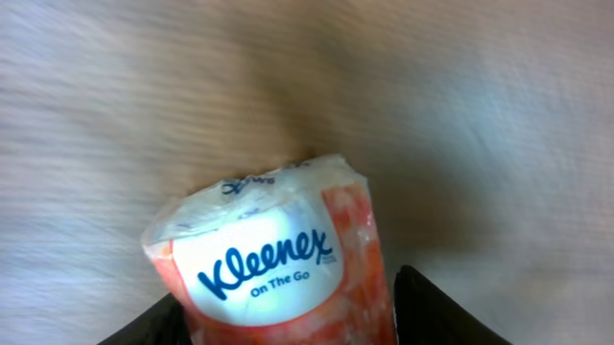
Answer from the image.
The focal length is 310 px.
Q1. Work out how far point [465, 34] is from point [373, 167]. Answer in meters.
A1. 0.049m

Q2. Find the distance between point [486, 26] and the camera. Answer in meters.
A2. 0.094m

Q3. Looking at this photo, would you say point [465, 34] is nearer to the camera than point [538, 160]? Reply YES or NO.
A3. YES

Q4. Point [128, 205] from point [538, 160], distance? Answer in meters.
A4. 0.140m

